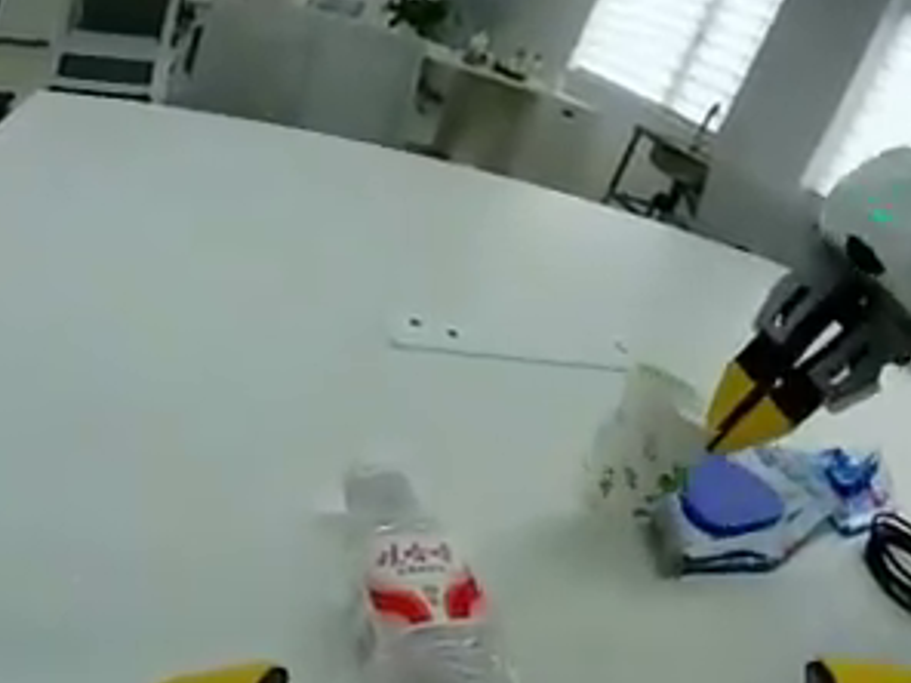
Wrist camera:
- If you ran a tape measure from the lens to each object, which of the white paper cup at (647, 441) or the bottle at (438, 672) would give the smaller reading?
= the bottle
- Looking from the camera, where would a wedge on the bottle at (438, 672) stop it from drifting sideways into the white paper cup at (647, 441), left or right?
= right
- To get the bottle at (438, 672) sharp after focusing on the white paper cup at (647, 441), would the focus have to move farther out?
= no
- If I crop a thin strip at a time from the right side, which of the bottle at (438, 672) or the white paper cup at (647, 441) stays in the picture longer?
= the bottle
